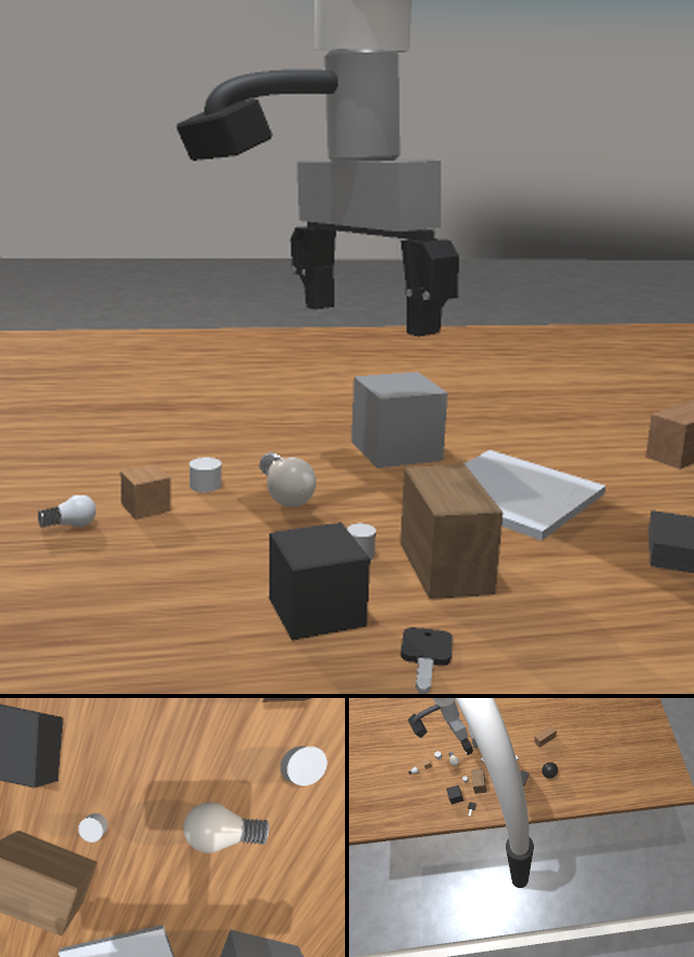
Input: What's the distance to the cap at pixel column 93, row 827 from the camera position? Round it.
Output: 0.23 metres
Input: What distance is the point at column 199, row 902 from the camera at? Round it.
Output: 0.26 metres
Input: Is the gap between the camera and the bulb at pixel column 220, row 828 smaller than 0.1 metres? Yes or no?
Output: no
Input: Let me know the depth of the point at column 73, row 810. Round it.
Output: 0.25 metres
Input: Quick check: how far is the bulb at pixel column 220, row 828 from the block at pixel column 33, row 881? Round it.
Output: 0.12 metres
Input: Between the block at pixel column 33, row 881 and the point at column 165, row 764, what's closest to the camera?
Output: the block at pixel column 33, row 881
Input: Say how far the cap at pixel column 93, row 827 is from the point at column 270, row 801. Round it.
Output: 0.12 metres
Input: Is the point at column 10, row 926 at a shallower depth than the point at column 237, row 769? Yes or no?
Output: no
